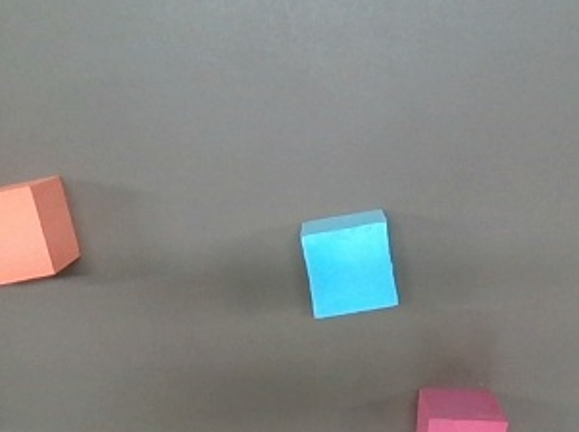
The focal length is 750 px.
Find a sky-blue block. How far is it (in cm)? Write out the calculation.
Location: (349, 258)
Edge pixels: (308, 271), (391, 257)
Size in pixels = sqrt((391 - 308)**2 + (271 - 257)**2) = 84 px
True size ~ 5.7 cm
Distance = focal length * true size / size in pixels = 750 * 5.7 / 84 = 50.9 cm
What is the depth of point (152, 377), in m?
0.598
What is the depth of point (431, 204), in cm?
56.0
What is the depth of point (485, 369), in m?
0.598
